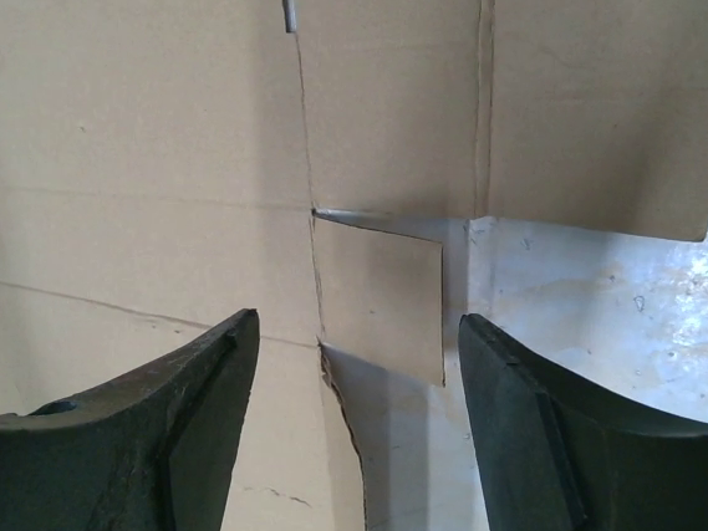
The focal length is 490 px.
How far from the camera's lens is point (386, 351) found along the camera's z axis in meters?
0.193

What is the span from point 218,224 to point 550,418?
0.533 ft

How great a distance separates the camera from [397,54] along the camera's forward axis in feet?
0.491

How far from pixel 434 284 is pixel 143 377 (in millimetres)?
106

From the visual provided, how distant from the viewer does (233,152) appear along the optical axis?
19.1cm

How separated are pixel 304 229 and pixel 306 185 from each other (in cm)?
1.7

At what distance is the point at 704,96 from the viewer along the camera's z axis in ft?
0.393

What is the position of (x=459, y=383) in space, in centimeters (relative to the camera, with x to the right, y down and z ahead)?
(4.0, 4.5, 18.3)

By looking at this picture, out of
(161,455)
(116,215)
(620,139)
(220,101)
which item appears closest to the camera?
(161,455)

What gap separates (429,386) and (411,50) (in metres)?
0.121

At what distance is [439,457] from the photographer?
200mm

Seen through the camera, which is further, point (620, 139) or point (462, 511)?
point (462, 511)

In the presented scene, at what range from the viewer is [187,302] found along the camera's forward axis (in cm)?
23.4

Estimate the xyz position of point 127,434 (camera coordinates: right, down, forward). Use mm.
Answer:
(-32, 24, 68)

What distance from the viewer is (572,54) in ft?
0.424

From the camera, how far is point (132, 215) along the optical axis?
22.9 centimetres

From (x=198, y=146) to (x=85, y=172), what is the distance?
74 millimetres

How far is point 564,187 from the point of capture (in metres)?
0.142

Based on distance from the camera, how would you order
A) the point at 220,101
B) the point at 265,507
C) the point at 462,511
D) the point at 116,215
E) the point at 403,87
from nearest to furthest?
the point at 403,87 < the point at 220,101 < the point at 462,511 < the point at 116,215 < the point at 265,507

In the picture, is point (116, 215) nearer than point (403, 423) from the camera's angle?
No

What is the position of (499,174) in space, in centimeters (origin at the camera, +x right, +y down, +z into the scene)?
(4.5, -2.8, 14.9)

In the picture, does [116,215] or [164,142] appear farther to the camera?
[116,215]

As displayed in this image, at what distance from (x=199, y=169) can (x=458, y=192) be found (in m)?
0.108
